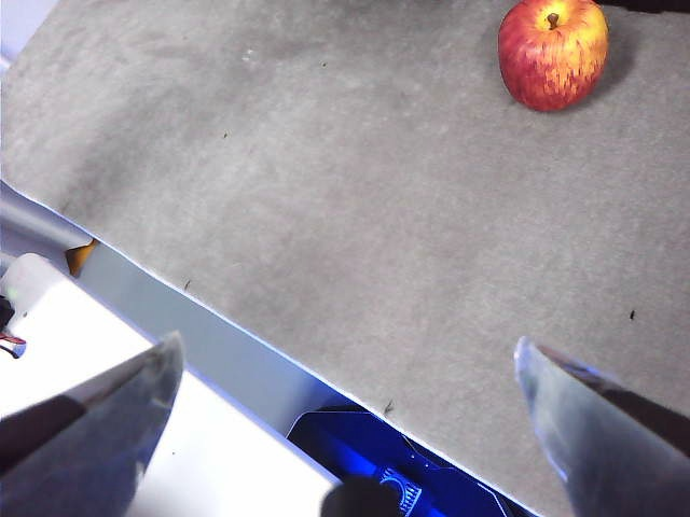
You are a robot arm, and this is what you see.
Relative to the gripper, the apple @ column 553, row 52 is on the right.
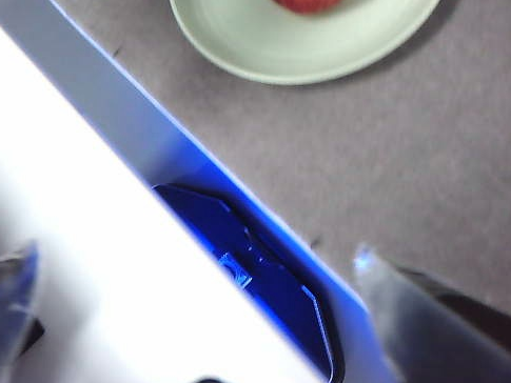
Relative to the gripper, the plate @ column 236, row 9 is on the right.
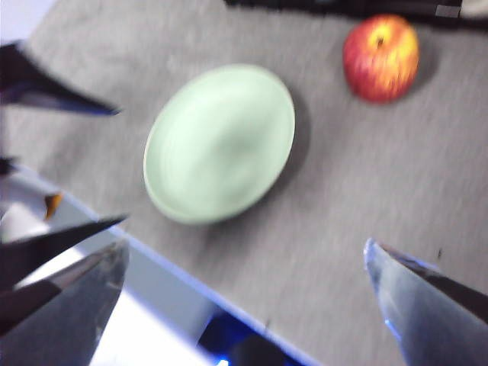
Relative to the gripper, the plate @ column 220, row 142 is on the left.
